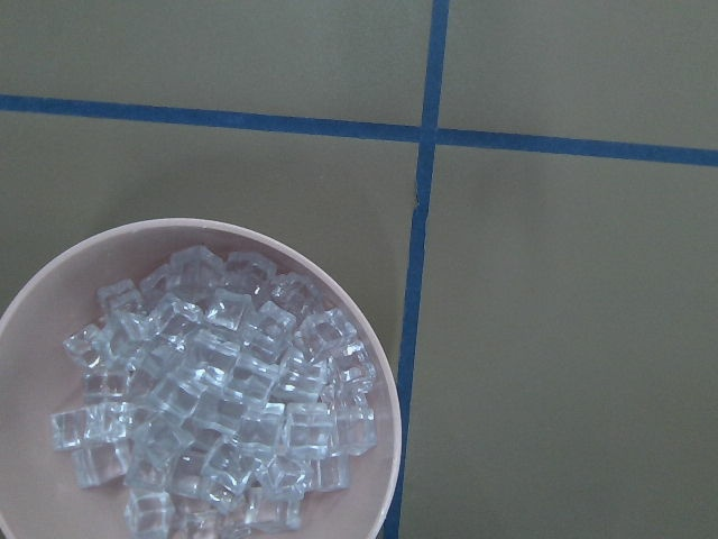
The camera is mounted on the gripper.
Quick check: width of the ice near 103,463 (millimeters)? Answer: 21
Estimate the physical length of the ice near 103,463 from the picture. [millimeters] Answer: 30
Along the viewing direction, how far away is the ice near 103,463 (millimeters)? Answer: 288
